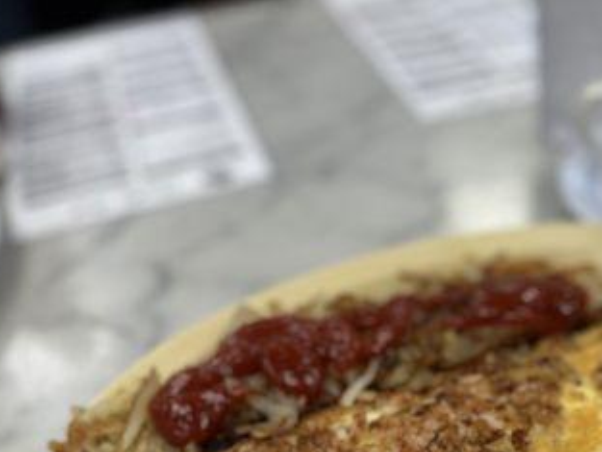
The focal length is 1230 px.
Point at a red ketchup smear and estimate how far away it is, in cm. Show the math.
Position in the image: (352, 345)
Endpoints: (152, 402), (579, 287)
Apparent size = √((579 − 152)² + (402 − 287)²) = 442 px
True size ≈ 17.5 cm
Distance = focal length × true size / apparent size = 1230 × 17.5 / 442 = 48.7 cm
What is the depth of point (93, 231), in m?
0.652
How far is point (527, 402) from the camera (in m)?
0.453
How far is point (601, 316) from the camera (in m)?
0.510
